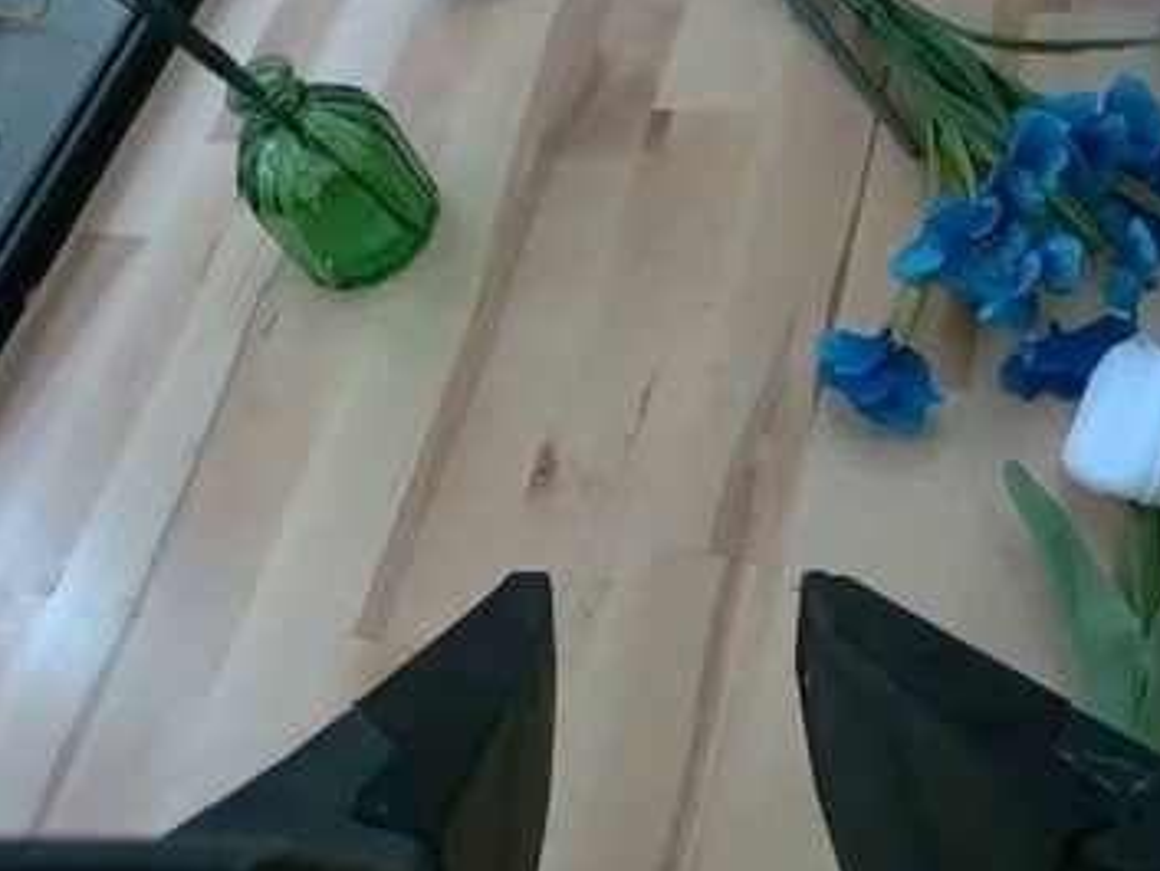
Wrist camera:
**Would moving the long leaf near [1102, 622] leftward in the camera view bring it horizontally closer to the green vase?**
Yes

**Suppose you set the white bud and the green vase one over the other. Which one could fully conceal the other beneath it, the white bud or the green vase?**
The green vase

**Does the green vase miss out on being the more distant of it and the long leaf from the lens?**
No

**If a visual-servo error is the long leaf's pixel position minus the green vase's, does the x part of that error point left or right?**
Right

**If a sensor reports each object's distance from the lens in meters, which reading would be lower, the long leaf or the green vase?**
The long leaf

**Which would need a smaller patch of clear table to be put down, the green vase or the white bud?**
The white bud

